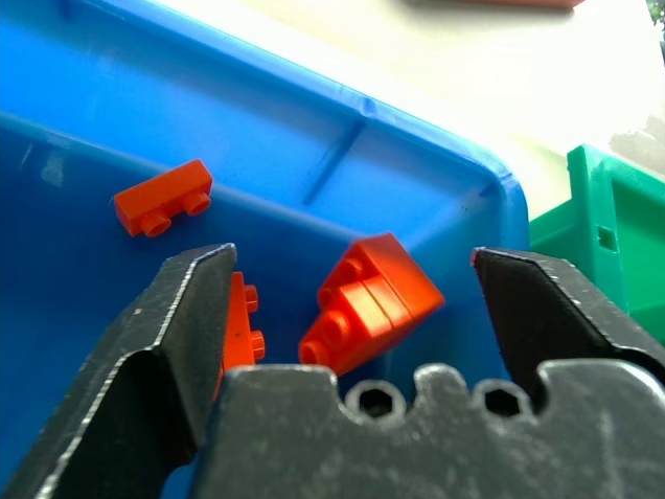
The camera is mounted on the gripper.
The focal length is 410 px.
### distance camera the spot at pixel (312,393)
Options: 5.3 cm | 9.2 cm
5.3 cm

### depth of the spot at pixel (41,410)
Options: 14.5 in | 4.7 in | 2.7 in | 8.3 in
4.7 in

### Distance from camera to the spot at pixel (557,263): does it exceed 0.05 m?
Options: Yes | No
Yes

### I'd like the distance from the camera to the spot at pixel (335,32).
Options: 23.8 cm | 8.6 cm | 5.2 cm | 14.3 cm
23.8 cm

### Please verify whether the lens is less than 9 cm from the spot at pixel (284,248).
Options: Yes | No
No

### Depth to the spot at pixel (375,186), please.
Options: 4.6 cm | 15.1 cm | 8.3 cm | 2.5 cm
15.1 cm

